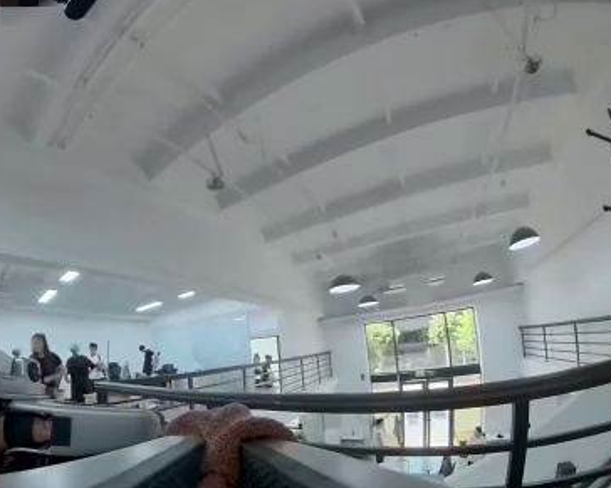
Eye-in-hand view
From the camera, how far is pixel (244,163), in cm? 364.0 centimetres
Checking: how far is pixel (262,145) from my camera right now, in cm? 342.8 centimetres
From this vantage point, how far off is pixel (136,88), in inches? 78.9 inches
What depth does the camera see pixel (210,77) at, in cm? 227.9 centimetres
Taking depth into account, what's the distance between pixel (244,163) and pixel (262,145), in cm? 40.4 centimetres
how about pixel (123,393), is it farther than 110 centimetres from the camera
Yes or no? yes
